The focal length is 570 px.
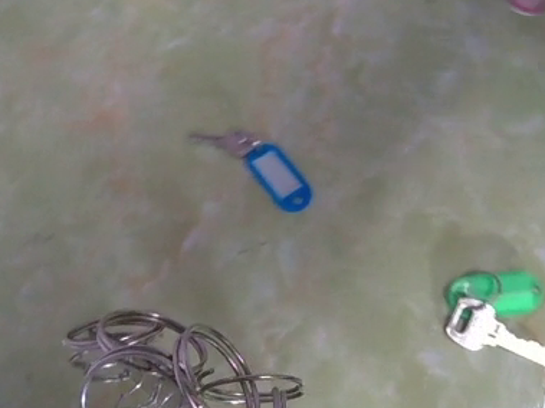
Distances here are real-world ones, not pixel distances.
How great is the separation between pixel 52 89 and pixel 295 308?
21.3 cm

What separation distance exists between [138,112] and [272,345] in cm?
17.0

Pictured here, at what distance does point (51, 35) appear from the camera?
1.280ft

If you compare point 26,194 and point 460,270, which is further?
point 26,194

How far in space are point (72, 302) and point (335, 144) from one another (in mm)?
175

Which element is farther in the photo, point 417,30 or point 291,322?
point 417,30

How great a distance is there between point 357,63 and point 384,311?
0.165m

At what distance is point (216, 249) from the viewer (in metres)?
0.314

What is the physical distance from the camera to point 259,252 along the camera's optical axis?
0.312 m

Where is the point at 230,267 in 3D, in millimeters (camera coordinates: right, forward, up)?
(-23, 308, -35)

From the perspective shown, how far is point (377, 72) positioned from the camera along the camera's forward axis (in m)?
0.367

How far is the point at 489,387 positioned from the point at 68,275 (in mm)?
229

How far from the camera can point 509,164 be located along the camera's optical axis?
1.090 feet

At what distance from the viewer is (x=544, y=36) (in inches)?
14.79

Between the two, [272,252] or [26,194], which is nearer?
[272,252]

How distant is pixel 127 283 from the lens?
30.6cm

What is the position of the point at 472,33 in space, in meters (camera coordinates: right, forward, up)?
(0.132, 0.379, 0.112)

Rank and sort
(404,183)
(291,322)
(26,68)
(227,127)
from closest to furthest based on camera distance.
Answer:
1. (291,322)
2. (404,183)
3. (227,127)
4. (26,68)

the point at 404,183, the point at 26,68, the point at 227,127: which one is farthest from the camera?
the point at 26,68

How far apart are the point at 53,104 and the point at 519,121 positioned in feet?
0.951

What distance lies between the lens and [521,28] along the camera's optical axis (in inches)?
14.94

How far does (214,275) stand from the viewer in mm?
306

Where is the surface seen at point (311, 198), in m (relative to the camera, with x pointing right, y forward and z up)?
(0.022, 0.325, 0.003)
